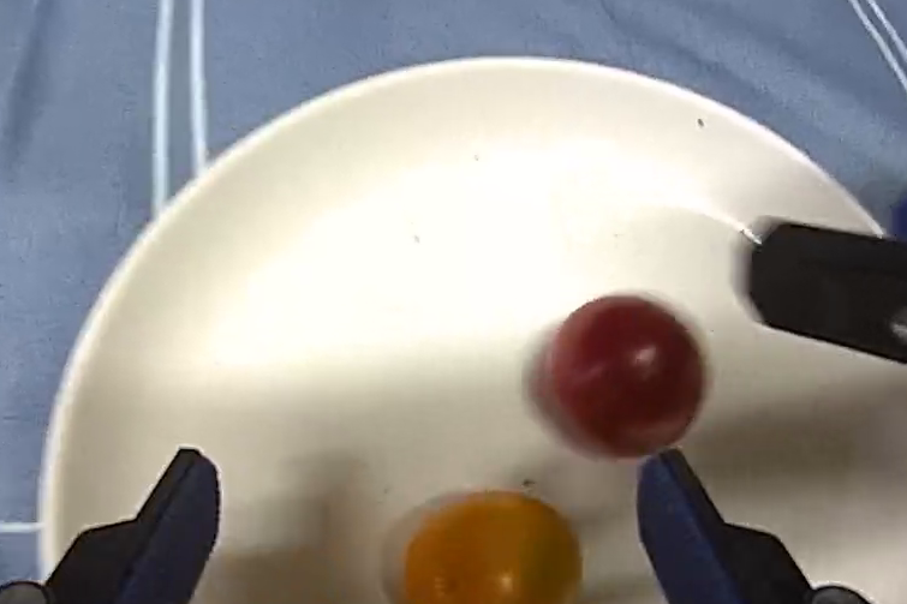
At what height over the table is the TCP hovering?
62 mm
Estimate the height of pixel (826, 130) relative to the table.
16 mm
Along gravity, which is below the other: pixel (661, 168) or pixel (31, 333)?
Pixel (31, 333)
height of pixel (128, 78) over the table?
0 mm
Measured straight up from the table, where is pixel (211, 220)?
30 mm
